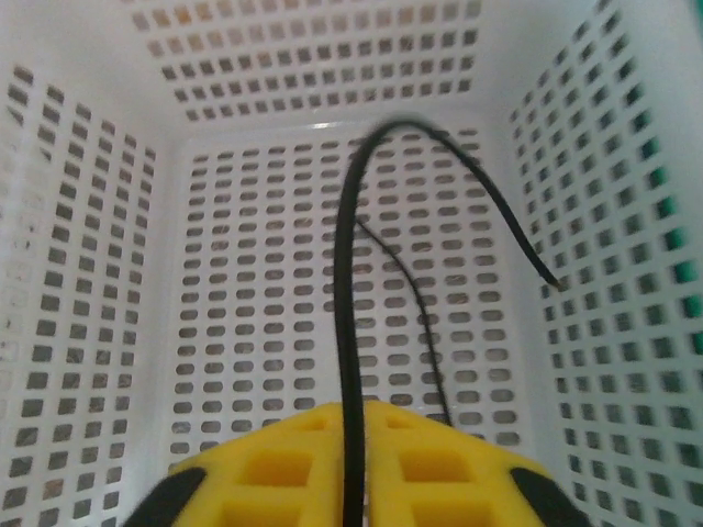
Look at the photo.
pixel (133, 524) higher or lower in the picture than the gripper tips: Lower
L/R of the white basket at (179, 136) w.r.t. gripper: Left
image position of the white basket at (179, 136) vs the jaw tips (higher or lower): Higher
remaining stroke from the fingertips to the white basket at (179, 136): 0.190m
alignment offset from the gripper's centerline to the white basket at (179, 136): Left: 0.105m / up: 0.028m
